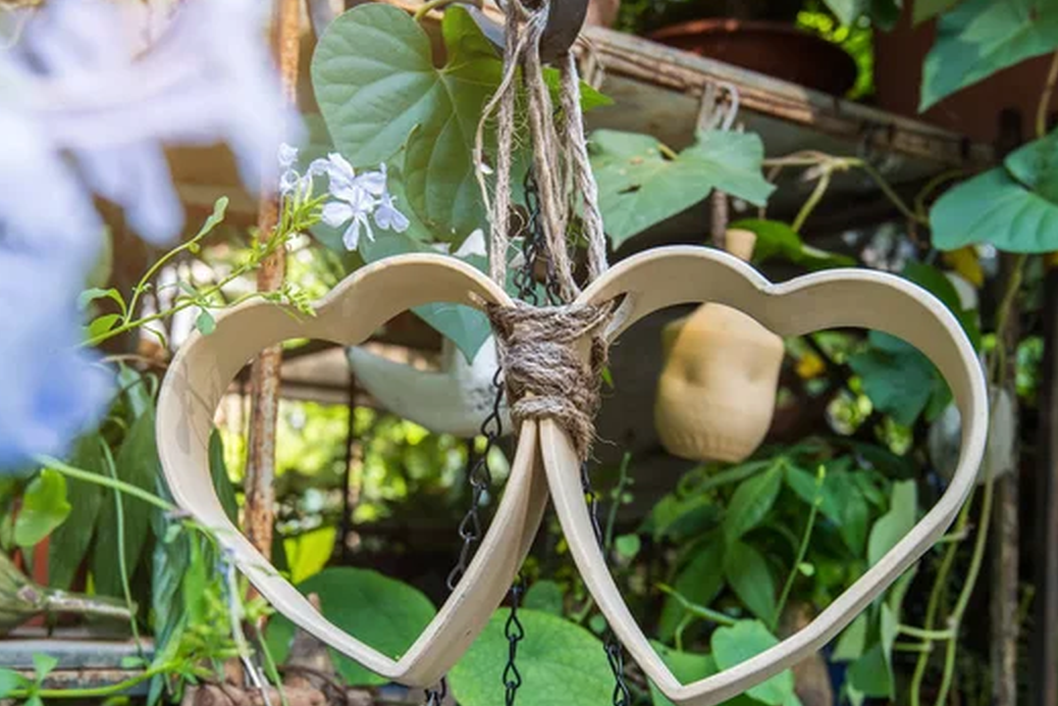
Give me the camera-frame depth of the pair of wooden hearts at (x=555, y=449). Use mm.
639 millimeters
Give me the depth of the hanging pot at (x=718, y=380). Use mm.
1012 millimeters
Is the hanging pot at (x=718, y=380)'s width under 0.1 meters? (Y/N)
Y
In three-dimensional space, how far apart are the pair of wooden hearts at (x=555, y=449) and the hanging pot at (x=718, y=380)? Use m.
0.388 meters
